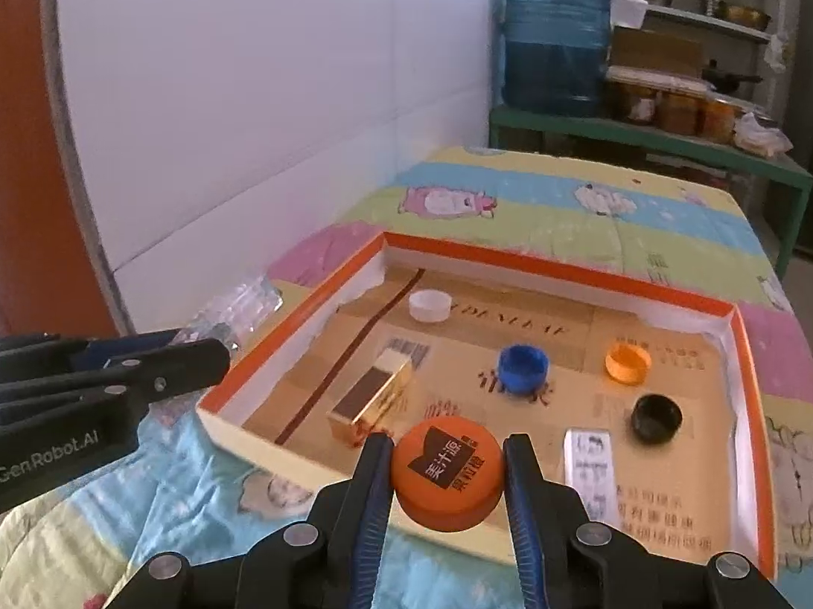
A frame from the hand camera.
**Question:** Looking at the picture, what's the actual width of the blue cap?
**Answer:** Somewhere near 3.1 centimeters.

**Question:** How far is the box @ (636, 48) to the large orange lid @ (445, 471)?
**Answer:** Roughly 119.2 centimeters in a straight line.

